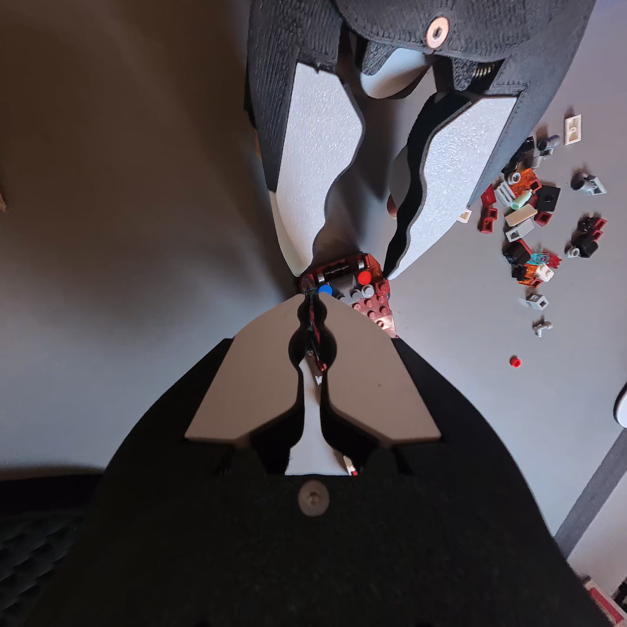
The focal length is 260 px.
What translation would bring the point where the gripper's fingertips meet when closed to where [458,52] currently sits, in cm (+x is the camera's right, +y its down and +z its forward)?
(4.2, -6.7, -6.8)

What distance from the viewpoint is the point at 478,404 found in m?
0.232

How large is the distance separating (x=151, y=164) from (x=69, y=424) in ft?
0.553

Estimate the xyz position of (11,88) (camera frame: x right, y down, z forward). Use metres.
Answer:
(-0.142, -0.105, 0.123)

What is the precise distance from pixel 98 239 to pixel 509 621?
0.201m

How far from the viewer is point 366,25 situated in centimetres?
7.0

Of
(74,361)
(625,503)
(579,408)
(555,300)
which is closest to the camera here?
(74,361)

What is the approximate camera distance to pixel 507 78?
0.086 m

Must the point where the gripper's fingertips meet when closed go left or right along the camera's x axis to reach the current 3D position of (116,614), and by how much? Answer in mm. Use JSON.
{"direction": "left", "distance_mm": 28}

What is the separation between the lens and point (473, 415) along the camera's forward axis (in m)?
0.069

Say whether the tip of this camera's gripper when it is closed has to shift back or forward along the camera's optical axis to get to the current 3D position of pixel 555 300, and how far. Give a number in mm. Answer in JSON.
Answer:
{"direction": "forward", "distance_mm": 74}

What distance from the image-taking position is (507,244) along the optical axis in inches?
7.72

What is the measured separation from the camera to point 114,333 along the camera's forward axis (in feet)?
0.524

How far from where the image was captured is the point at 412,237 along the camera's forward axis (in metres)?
0.131

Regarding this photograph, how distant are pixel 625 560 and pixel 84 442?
65.1 cm

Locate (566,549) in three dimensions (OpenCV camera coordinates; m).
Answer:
(0.308, 0.287, 0.320)

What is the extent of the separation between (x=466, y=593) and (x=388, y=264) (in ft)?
0.454

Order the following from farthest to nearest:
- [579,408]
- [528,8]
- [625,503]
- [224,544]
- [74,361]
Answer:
1. [625,503]
2. [579,408]
3. [74,361]
4. [528,8]
5. [224,544]

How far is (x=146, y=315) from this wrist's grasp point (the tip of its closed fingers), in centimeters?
10.4

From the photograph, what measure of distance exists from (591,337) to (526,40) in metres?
0.267

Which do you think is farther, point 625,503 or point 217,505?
point 625,503

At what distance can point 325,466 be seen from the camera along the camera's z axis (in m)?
0.217

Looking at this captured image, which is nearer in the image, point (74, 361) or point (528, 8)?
point (528, 8)

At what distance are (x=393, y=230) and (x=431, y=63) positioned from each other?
8.8 centimetres

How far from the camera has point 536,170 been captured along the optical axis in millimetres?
185

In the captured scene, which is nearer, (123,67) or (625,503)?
(123,67)

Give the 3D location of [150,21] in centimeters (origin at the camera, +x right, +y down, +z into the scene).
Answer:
(-7.9, -14.1, 12.7)
